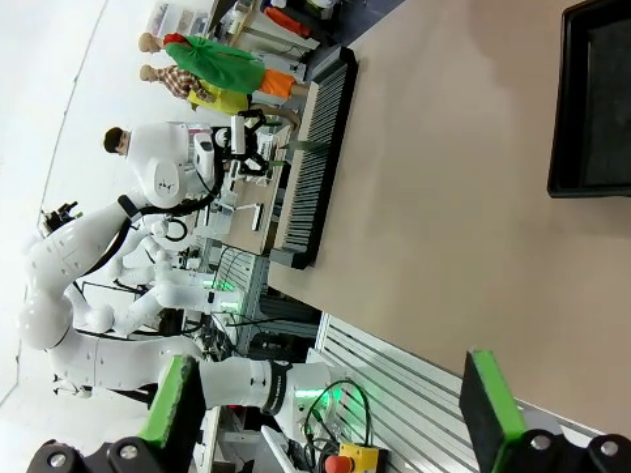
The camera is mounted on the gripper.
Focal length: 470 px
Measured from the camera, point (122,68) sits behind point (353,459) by 3998mm.
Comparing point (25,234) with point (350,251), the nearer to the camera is point (350,251).
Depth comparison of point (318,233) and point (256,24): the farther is point (256,24).
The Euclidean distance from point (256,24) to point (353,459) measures 4660mm.
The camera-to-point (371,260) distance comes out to 729mm.
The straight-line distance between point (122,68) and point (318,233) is 4816mm.
